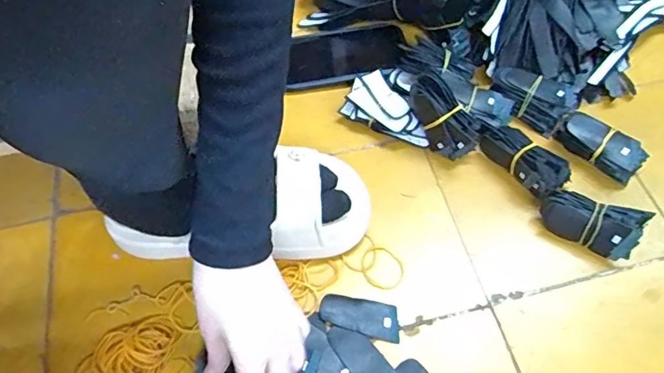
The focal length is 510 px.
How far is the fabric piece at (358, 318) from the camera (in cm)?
46.6
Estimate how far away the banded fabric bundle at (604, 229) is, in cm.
47.8
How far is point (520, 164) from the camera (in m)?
0.50
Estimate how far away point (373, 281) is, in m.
0.49
